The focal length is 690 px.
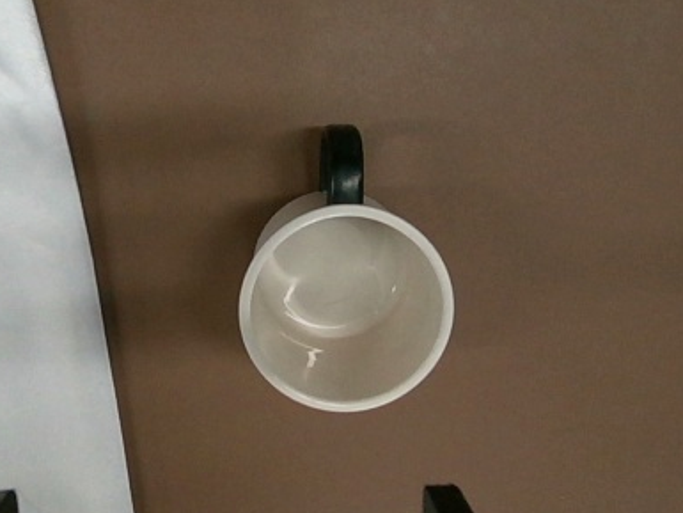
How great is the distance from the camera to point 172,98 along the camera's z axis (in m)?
0.36

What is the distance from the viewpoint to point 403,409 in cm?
41.0

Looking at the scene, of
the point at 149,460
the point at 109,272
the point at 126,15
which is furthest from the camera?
the point at 149,460

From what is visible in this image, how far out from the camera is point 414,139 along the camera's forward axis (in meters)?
0.37

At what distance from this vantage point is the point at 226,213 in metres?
0.37

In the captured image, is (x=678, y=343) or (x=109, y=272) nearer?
(x=109, y=272)

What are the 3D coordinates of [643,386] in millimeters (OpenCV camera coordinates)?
(174, 75, 418)

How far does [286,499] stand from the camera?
0.42 m

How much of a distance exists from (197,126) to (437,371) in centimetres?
19.5

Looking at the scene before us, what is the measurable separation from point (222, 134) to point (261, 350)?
0.408 feet

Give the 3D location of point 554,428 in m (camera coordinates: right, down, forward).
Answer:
(0.124, 0.101, 0.420)

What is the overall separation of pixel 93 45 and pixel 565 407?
0.34 metres

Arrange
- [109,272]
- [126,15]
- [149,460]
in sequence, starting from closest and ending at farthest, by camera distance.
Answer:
1. [126,15]
2. [109,272]
3. [149,460]

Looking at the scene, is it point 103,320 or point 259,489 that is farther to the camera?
point 259,489

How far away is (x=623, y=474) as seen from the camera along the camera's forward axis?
431mm

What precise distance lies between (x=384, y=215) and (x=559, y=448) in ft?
0.70

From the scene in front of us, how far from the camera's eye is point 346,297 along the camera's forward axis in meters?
0.39

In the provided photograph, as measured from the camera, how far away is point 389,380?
325mm

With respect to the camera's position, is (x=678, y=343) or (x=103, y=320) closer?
(x=103, y=320)

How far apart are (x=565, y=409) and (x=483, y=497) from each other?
73mm

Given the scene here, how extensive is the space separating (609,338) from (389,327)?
0.434 ft

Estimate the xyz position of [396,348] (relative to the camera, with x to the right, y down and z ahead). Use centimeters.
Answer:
(2.7, 4.6, 34.8)

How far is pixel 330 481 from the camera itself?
1.367 ft
